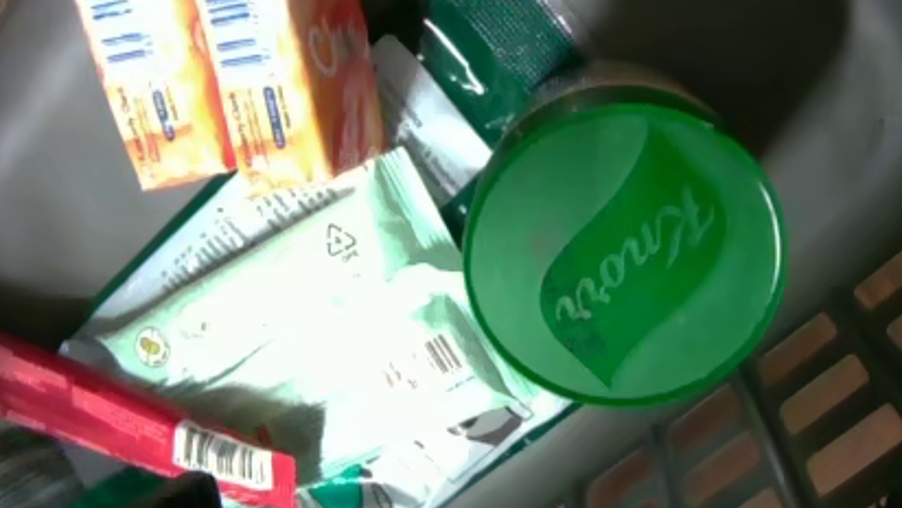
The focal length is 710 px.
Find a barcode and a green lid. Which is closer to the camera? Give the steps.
Barcode: at (211, 454), depth ≈ 21.7 cm
Green lid: at (622, 228), depth ≈ 14.3 cm
Compare the depths: 14.3 < 21.7
Answer: green lid
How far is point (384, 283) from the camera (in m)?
0.210
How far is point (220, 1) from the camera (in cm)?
15.7
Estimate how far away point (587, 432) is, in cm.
24.6
